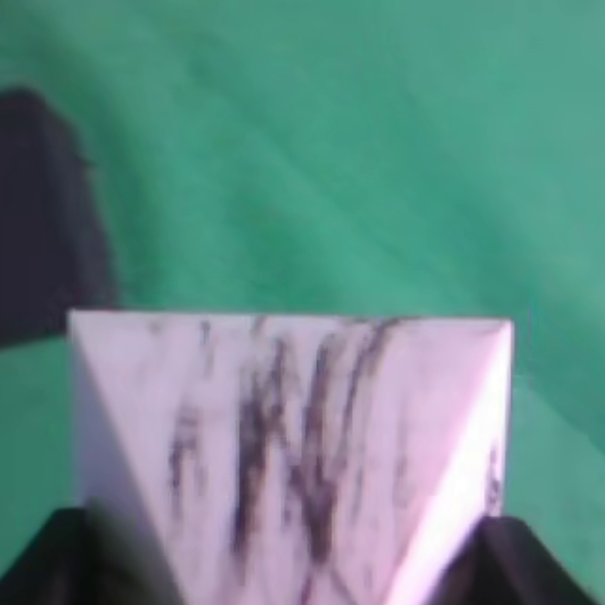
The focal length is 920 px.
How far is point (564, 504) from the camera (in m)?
0.30
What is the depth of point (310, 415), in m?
0.10
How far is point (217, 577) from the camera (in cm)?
9.5
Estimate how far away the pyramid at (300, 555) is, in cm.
10.5
